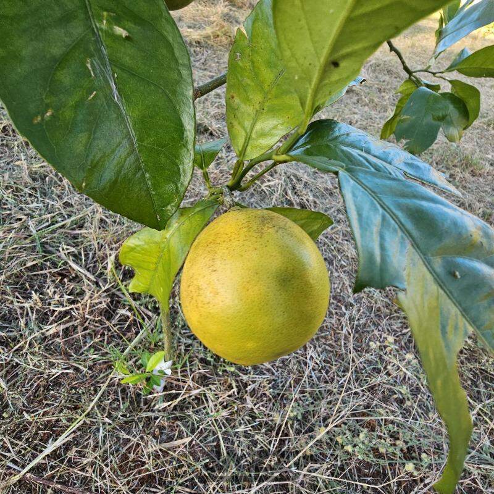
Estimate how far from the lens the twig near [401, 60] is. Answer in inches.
19.9 in
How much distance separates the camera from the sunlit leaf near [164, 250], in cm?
40.3 cm
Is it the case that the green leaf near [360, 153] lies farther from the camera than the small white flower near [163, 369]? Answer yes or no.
no
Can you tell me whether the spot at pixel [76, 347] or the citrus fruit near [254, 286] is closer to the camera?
the citrus fruit near [254, 286]
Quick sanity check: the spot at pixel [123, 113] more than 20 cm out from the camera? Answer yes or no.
yes
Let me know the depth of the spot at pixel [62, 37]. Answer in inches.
10.1 in
